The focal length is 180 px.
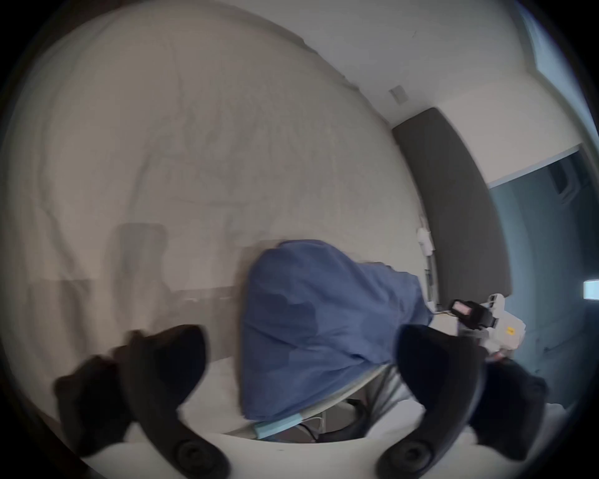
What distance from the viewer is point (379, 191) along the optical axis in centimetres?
41.3

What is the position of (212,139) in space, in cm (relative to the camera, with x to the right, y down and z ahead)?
(-8.7, -10.0, 14.5)

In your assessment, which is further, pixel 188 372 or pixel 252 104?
pixel 252 104

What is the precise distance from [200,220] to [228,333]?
89 mm

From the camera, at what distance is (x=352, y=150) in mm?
370

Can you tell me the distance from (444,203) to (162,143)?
1.30m

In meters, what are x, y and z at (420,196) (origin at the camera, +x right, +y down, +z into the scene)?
(0.805, -0.291, 0.994)

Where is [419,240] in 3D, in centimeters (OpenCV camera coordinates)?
(52.9, 0.0, 67.4)

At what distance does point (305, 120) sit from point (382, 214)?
26.9 cm

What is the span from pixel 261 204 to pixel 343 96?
65.7 cm

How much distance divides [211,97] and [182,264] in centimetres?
19.7

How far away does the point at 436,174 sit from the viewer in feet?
3.06

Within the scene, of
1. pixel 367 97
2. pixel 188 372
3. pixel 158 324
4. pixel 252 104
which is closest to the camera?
pixel 188 372

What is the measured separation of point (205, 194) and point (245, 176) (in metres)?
0.05

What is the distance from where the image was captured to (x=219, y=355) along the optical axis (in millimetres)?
105

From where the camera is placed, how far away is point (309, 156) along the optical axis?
24.5 centimetres

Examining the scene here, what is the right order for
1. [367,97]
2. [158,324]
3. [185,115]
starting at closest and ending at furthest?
[158,324], [185,115], [367,97]

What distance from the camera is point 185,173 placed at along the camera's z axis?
122 mm

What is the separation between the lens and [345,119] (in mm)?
424

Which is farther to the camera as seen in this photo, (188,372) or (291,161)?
(291,161)

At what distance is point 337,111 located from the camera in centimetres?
40.6

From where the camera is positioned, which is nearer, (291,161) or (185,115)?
(185,115)

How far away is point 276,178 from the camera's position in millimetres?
189
